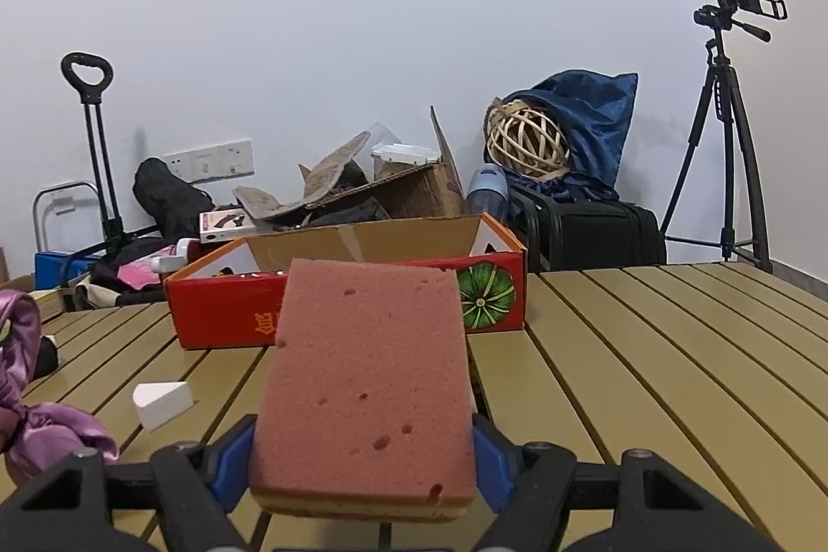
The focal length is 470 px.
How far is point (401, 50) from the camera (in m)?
1.015
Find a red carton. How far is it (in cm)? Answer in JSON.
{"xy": [225, 299], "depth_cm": 41.3}
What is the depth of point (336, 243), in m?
0.620
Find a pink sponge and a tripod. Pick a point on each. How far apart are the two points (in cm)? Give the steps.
Pink sponge: pixel (364, 428), depth ≈ 13.0 cm
Tripod: pixel (721, 85), depth ≈ 69.9 cm
Difference in the image plane ≈ 95.2 cm
Depth difference = 69.9 - 13.0 = 56.9 cm
Straight-line distance = sqrt(difference in the image plane^2 + depth difference^2) = sqrt(95.2^2 + 56.9^2) = 110.9 cm
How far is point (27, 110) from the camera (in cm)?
109.0
